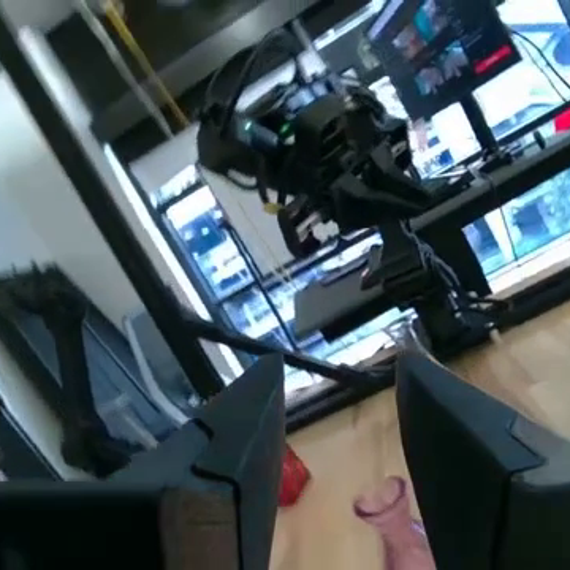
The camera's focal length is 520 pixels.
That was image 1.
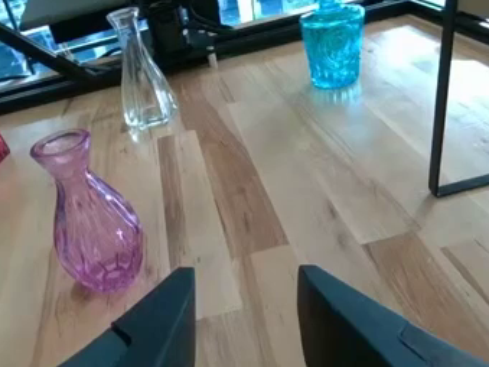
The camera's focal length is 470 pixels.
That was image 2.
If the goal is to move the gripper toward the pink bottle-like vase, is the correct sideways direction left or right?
left

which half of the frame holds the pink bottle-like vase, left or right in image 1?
right

